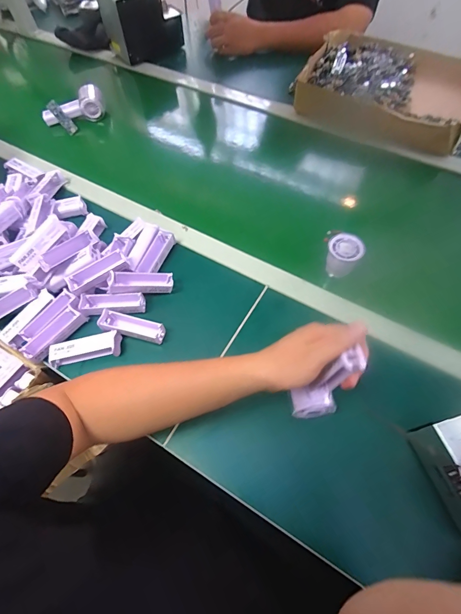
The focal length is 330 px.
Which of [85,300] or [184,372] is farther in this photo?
[85,300]

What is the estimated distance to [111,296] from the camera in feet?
1.773

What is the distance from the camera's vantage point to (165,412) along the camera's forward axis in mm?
395

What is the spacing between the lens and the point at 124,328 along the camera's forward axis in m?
0.519

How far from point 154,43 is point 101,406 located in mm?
986

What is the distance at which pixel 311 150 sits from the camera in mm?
2285

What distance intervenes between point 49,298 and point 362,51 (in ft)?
3.018

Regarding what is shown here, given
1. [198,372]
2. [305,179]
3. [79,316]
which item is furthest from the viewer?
[305,179]

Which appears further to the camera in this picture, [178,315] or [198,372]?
[178,315]

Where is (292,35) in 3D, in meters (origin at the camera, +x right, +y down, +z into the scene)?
(0.169, -0.739, 0.903)

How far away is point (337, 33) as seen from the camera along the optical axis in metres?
0.838

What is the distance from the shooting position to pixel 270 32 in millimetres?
900

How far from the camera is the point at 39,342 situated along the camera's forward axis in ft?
1.682

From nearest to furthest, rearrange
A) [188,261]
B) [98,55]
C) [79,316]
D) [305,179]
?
[79,316] < [188,261] < [98,55] < [305,179]

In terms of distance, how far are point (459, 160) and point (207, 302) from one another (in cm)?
63.1

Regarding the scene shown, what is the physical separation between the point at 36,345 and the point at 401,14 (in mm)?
2072

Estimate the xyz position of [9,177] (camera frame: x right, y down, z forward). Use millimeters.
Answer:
(-456, -267, 686)

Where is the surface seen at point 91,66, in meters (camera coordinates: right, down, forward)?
(-0.427, -0.739, 1.022)

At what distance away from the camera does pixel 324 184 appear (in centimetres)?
245.2

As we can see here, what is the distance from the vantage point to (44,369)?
0.520m

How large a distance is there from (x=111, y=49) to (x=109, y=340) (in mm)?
941

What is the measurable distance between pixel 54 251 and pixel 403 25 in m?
1.962
